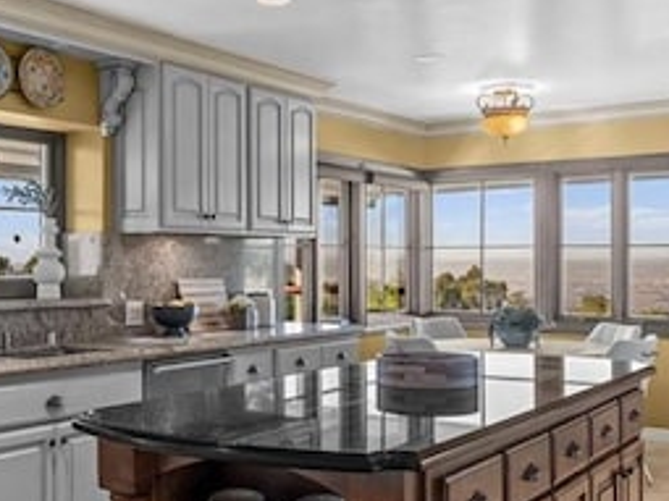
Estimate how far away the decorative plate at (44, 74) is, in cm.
461.7
